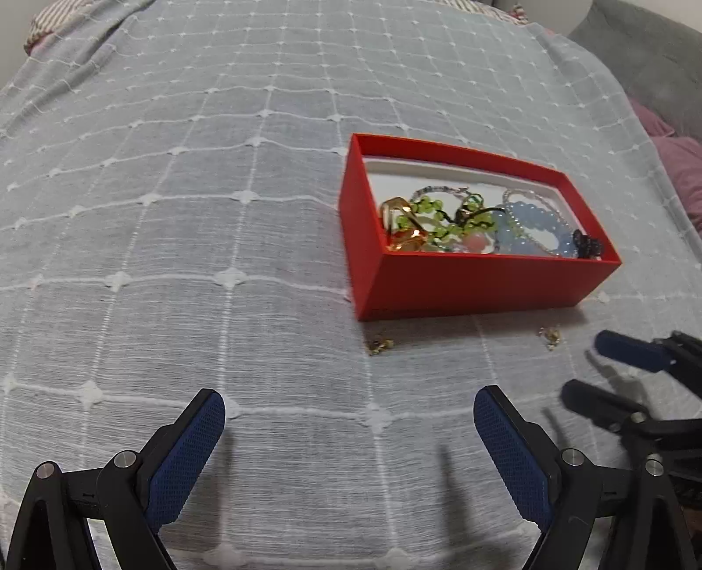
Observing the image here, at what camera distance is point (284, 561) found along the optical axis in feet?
0.300

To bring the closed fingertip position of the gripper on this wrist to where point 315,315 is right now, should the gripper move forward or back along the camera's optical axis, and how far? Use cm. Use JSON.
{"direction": "forward", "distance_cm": 2.9}

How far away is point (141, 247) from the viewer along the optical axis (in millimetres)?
161

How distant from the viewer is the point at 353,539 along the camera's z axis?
10.2 centimetres

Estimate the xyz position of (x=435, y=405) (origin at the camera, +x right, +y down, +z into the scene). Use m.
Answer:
(0.041, 0.055, 0.145)

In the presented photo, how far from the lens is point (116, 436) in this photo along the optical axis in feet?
0.338

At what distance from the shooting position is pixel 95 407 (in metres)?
0.107

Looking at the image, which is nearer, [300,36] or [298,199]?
[298,199]

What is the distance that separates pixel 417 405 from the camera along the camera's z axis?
0.143 metres

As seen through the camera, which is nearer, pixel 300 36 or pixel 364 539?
pixel 364 539

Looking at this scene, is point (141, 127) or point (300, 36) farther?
point (300, 36)

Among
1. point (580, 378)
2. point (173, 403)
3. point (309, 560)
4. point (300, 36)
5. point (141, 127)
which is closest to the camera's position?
point (309, 560)

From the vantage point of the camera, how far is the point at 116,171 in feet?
0.643

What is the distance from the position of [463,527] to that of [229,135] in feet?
1.051

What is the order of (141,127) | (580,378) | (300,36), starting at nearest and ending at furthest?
(580,378) → (141,127) → (300,36)

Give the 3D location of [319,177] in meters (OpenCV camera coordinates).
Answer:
(-0.023, -0.085, 0.223)

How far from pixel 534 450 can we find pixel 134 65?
2.266 feet

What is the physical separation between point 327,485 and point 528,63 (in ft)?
2.822

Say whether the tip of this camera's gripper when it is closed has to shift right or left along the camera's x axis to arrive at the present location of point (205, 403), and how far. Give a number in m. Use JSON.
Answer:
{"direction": "left", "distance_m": 0.047}

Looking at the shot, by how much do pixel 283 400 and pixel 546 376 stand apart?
0.154 m

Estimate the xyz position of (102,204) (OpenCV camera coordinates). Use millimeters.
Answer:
(-182, -65, 174)

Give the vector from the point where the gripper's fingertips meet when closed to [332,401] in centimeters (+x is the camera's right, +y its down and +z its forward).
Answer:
(-0.8, 1.4, 0.6)

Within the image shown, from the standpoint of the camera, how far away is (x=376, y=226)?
134 millimetres

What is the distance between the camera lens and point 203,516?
95 millimetres

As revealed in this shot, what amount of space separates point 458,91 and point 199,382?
56.5 centimetres

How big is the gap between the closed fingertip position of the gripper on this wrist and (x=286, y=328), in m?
0.042

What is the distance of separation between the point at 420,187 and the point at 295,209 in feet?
0.265
